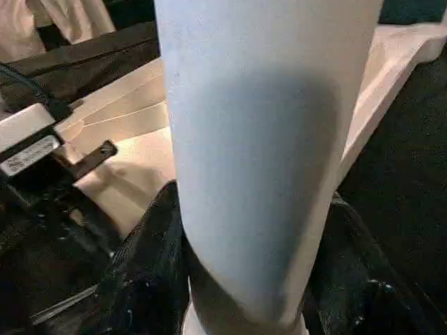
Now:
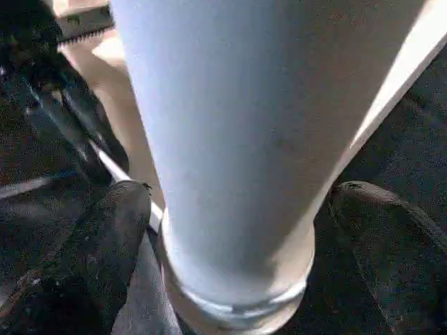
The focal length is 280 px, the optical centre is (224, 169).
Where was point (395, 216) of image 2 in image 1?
on the gripper
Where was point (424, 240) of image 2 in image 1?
on the gripper
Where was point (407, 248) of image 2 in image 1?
on the gripper
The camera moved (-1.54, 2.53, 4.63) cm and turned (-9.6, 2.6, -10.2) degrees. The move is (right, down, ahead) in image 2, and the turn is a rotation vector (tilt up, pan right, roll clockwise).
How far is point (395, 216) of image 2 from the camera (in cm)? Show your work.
Same point in image 1: it moves with the camera, so can't triangulate
Estimated depth ≈ 7.1 cm
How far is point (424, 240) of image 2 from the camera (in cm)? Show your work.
Same point in image 1: it moves with the camera, so can't triangulate
Estimated depth ≈ 6.4 cm
